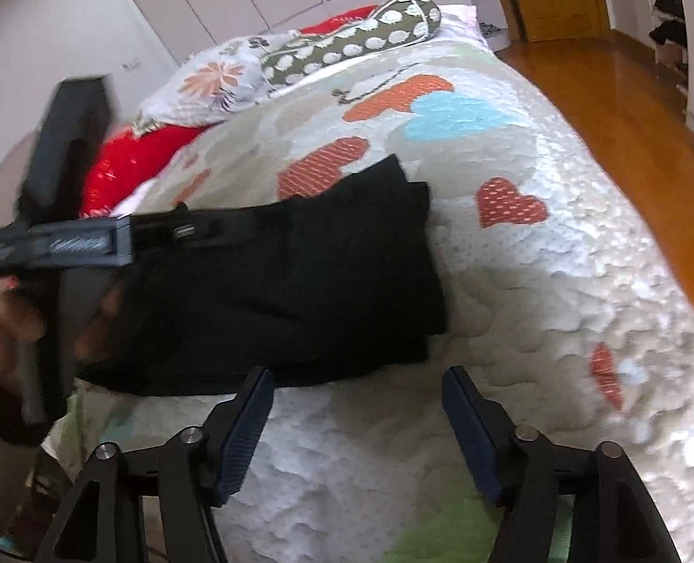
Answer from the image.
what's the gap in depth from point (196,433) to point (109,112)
I'd say 3.3 inches.
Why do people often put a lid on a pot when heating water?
A lid keeps the heat in, so the water boils sooner.
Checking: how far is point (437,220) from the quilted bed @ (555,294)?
Around 3.1 inches, point to point.
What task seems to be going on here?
A dark piece of fabric on a bed seems to be getting folded or picked up with grippers.
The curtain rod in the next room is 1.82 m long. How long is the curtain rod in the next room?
The curtain rod is 1.82 m long.
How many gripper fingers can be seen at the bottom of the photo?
Two
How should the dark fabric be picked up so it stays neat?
Grip it gently by an edge through all its layers and lift it slowly so it doesn't come unfolded.
